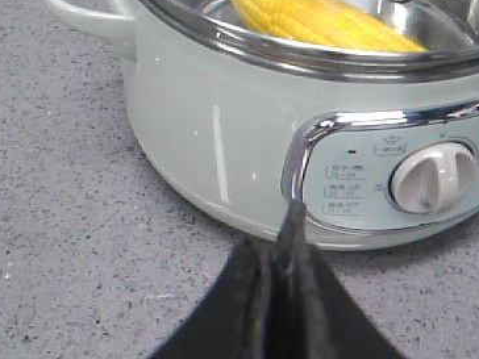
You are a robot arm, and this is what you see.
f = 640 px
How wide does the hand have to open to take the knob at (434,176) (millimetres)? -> 39 mm.
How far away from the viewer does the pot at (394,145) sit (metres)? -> 0.267 m.
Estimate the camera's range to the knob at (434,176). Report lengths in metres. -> 0.274 m.
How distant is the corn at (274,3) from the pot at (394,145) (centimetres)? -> 13.4 cm.
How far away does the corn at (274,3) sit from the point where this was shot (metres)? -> 0.363 m.
